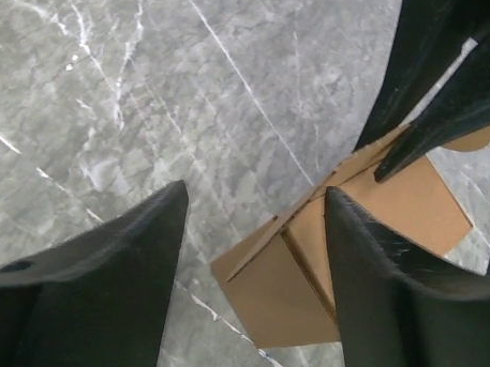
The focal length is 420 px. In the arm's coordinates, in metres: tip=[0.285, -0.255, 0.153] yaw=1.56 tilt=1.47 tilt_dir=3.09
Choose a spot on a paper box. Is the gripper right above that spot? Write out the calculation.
Paper box: at (273, 278)
Spot straight below the gripper: (183, 288)
Offset right in the image ≈ 0.032 m
Offset up in the image ≈ -0.010 m, after correcting for the viewing angle (in raw pixels, the point is above the landing spot)
Image right, in the arm's axes = (cos(yaw), sin(yaw)) = (cos(1.56), sin(1.56)) = (0.011, 1.000)
Image up, in the arm's axes = (-sin(yaw), cos(yaw)) = (-1.000, 0.011)
Move = offset right * image right + offset up * image up = 0.032 * (0.011, 1.000) + (-0.010) * (-1.000, 0.011) = (0.010, 0.032) m
Target = tip + move = (0.285, -0.255) + (0.010, 0.032) = (0.295, -0.223) m
Length of the move = sqrt(0.010^2 + 0.032^2) = 0.034 m
Lined up (within 0.02 m)? 0.034 >= 0.02, so no
